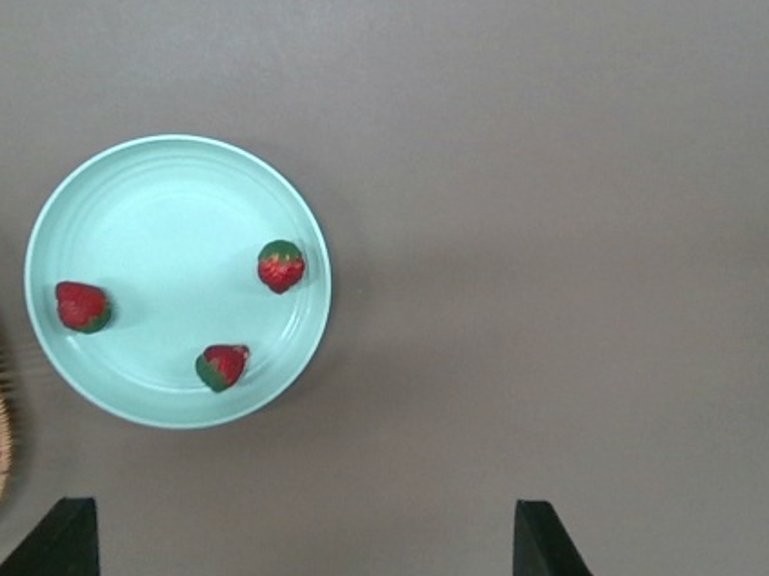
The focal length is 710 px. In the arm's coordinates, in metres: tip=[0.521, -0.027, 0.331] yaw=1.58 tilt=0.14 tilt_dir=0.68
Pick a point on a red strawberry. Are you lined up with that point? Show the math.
Red strawberry: pixel (280, 260)
Spot straight below the gripper: (296, 254)
Offset right in the picture ≈ -0.010 m
Offset up in the picture ≈ -0.004 m
Picture right, in the arm's axes = (cos(yaw), sin(yaw)) = (cos(1.58), sin(1.58)) = (-0.009, 1.000)
Picture up, in the arm's axes = (-sin(yaw), cos(yaw)) = (-1.000, -0.009)
Move = offset right × picture right + offset up × picture up = -0.010 × (-0.009, 1.000) + (-0.004) × (-1.000, -0.009) = (0.004, -0.010) m
Goal = tip + move = (0.521, -0.027) + (0.004, -0.010) = (0.525, -0.037) m
Length of the move = √(0.004² + (-0.010)²) = 0.011 m
Lined up (within 0.02 m)? 0.011 < 0.02, so yes
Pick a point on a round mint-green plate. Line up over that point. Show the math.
Round mint-green plate: pixel (162, 222)
Spot straight below the gripper: (296, 254)
Offset right in the picture ≈ -0.090 m
Offset up in the picture ≈ 0.019 m
Picture right, in the arm's axes = (cos(yaw), sin(yaw)) = (cos(1.58), sin(1.58)) = (-0.009, 1.000)
Picture up, in the arm's axes = (-sin(yaw), cos(yaw)) = (-1.000, -0.009)
Move = offset right × picture right + offset up × picture up = -0.090 × (-0.009, 1.000) + 0.019 × (-1.000, -0.009) = (-0.018, -0.090) m
Goal = tip + move = (0.521, -0.027) + (-0.018, -0.090) = (0.503, -0.117) m
Length of the move = √((-0.018)² + (-0.090)²) = 0.092 m
Lined up before the move (within 0.02 m)? 0.092 ≥ 0.02, so no
